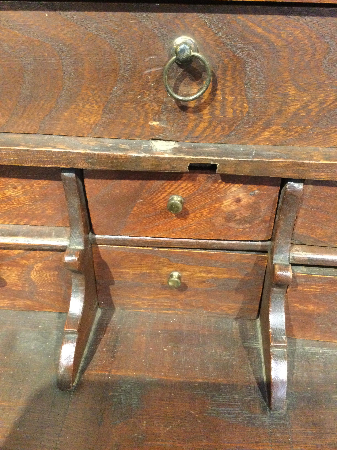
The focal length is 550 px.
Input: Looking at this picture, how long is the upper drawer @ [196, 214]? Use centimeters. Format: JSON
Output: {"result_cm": 18.4}
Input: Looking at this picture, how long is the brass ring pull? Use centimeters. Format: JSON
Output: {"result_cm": 5.4}
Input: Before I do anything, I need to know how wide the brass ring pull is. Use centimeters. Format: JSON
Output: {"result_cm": 3.7}
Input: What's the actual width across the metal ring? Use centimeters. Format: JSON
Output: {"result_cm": 4.1}
